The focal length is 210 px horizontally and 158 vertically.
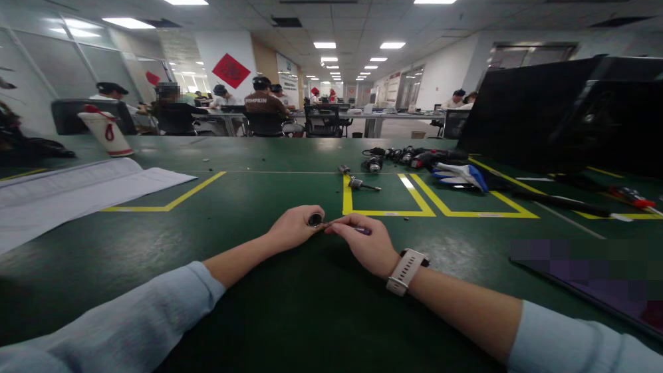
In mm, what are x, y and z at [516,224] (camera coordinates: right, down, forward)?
(367, 100, 410)

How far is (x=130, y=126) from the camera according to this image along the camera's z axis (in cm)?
215.0

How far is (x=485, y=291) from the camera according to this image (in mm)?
211

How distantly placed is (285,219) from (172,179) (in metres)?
0.498

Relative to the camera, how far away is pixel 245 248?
28.3cm

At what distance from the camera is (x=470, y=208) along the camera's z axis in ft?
1.522

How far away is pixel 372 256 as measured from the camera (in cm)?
25.4

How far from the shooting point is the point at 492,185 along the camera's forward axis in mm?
582

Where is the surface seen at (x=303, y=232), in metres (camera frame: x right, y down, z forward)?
(-0.044, 0.097, 0.333)

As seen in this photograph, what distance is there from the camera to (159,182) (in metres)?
0.593

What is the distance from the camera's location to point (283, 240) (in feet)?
1.018

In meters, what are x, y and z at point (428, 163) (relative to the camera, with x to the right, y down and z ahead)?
(0.347, -0.108, 0.727)

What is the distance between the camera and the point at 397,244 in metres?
0.355
